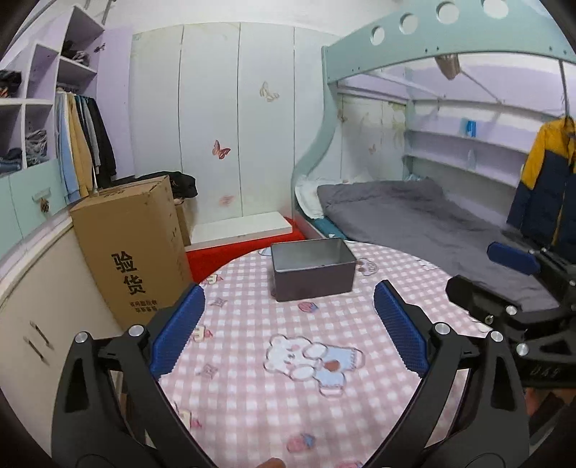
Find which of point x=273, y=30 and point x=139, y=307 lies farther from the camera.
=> Looks like point x=273, y=30.
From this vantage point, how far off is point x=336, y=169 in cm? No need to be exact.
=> Somewhere near 169cm.
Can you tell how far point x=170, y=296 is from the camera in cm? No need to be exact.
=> Approximately 85cm.
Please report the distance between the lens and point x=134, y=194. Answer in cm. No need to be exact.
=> Somewhere near 66cm.
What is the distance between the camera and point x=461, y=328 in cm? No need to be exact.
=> 25cm.
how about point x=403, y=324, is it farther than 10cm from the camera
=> no
